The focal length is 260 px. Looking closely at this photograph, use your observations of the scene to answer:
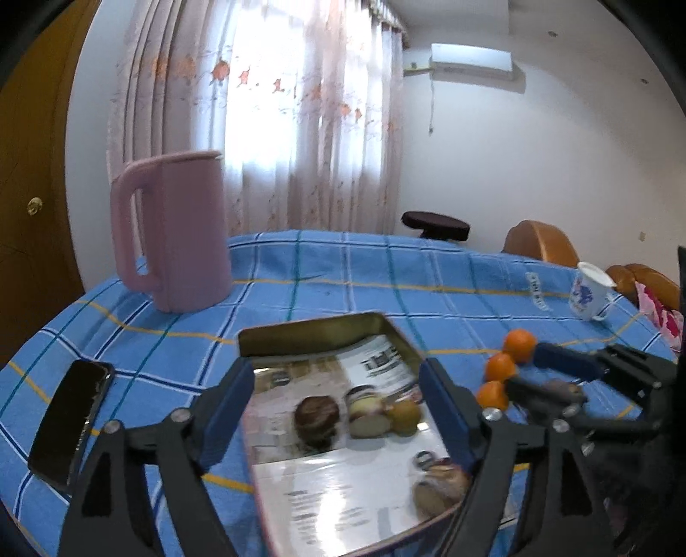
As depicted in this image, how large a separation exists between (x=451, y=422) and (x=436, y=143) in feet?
8.91

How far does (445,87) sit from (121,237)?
2.85 metres

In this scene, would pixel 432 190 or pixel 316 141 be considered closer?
pixel 316 141

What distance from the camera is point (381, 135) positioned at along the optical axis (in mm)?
1904

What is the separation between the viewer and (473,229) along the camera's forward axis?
2261 mm

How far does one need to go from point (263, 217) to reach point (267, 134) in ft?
1.36

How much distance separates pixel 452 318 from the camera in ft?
1.13

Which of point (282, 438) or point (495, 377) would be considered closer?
point (282, 438)

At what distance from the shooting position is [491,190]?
2.03 m

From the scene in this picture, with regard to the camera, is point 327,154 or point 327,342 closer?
point 327,342

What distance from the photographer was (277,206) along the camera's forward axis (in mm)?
1259

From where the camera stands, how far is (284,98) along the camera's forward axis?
103.1 cm

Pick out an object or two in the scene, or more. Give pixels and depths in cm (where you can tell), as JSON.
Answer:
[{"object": "tall pink jug", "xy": [172, 232], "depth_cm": 27.7}, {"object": "pale cut fruit", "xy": [369, 419], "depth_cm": 17.2}, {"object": "dark round fruit", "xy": [316, 418], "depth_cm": 16.6}, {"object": "gold tin", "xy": [309, 332], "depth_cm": 25.5}, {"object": "black phone", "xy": [71, 420]}, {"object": "yellow-brown fruit", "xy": [405, 414], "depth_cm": 17.8}]

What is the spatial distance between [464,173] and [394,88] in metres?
1.06

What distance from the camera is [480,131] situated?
184.8 cm

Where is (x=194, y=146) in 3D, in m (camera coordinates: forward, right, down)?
(0.770, -0.530, -0.551)

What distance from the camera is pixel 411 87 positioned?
6.447 feet

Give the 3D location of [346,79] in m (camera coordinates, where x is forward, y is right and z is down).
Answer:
(1.314, 0.073, -1.420)
